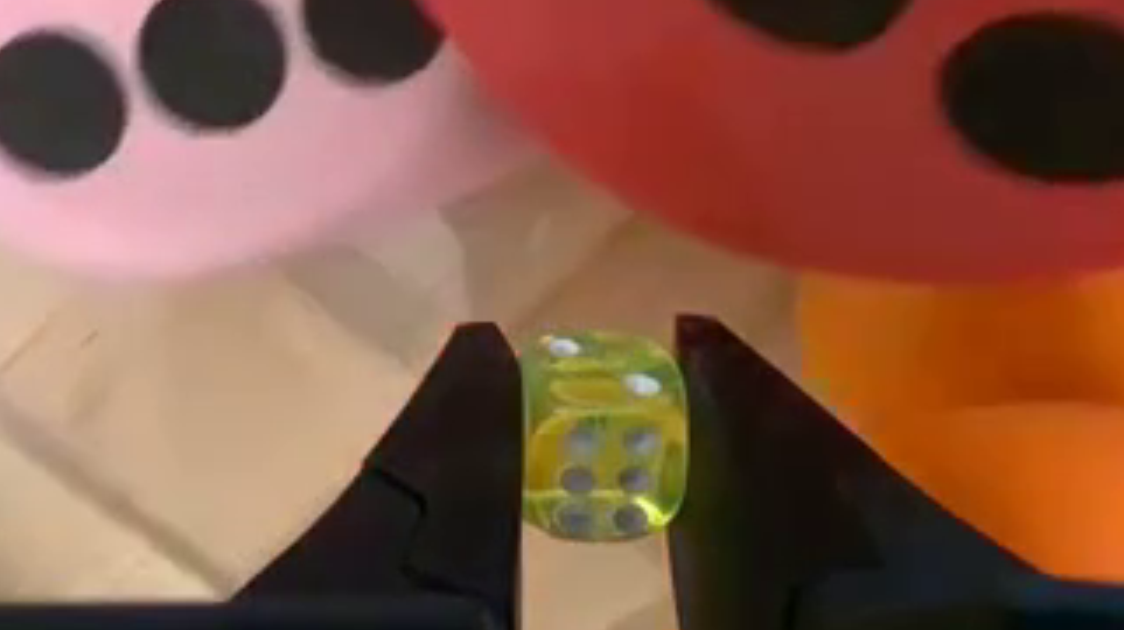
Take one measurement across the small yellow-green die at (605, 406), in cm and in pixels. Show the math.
Real size ≈ 1.8 cm
Edges: (603, 333), (609, 539)
Apparent size = √((609 − 603)² + (539 − 333)²) = 206 px
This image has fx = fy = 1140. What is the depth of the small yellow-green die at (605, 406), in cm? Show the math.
Distance from the camera = focal length × real size / apparent size = 1140 × 1.8 / 206 = 10.0 cm
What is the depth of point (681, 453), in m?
0.082
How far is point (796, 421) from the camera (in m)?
0.082
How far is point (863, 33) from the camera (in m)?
0.093
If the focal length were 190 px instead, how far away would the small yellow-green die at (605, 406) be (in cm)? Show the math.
Distance from the camera = focal length × real size / apparent size = 190 × 1.8 / 206 = 1.7 cm
